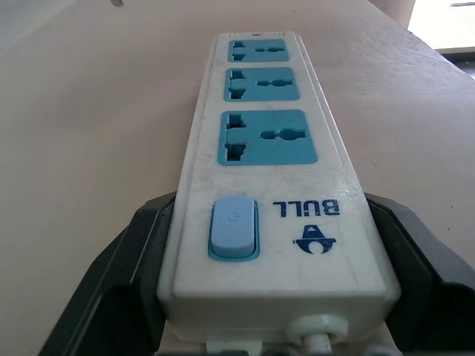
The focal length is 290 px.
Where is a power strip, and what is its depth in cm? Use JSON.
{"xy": [276, 259], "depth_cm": 6.9}
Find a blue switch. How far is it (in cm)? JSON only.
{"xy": [234, 230], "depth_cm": 7.1}
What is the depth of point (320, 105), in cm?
11.8
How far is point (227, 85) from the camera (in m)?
0.130
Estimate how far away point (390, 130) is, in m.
0.159
